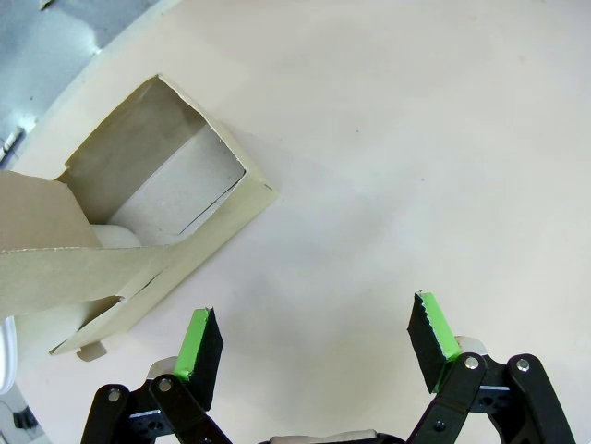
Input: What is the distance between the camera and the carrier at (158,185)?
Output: 10.3 in.
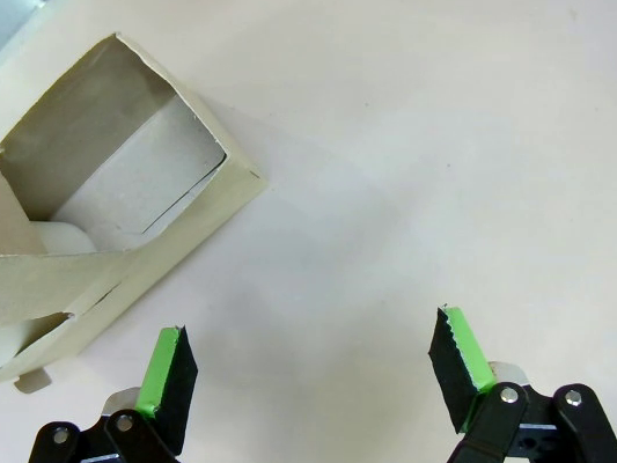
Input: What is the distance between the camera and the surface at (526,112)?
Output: 9.0 in.
